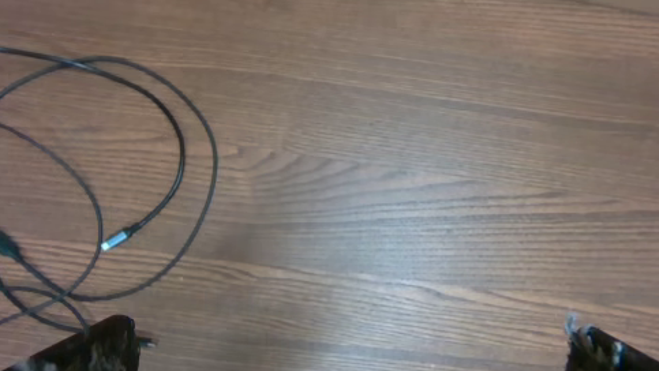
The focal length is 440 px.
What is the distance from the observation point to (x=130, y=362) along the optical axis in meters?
0.097

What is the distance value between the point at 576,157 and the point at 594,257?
11.8cm

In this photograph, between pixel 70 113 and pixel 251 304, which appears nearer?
pixel 251 304

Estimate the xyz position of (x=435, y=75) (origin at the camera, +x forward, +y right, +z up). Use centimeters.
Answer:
(51.8, 12.6, 13.0)

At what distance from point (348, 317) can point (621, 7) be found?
522 mm

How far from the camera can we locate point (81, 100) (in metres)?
0.492

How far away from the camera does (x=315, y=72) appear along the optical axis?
511 mm

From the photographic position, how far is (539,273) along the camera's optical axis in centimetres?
47.7

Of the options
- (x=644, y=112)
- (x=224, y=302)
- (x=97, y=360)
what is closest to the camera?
(x=97, y=360)

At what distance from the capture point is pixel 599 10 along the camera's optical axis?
54.8 cm

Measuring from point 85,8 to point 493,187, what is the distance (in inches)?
19.78

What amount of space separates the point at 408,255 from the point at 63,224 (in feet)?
1.170

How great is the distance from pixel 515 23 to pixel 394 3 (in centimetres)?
15.3

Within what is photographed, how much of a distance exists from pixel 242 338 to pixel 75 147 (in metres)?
0.265

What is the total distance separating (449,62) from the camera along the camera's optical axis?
52.3 cm

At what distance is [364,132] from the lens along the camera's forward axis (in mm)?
500

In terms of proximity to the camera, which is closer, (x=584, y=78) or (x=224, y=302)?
(x=224, y=302)

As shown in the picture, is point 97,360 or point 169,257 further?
point 169,257

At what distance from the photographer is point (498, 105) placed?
0.514m

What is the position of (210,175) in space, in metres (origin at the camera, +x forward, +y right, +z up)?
(0.482, -0.126, 0.011)

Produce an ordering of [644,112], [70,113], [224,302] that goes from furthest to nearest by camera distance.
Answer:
[644,112] > [70,113] > [224,302]

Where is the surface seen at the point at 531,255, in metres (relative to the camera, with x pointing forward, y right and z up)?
(0.480, 0.226, -0.079)

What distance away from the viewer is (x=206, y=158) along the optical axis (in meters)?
0.486
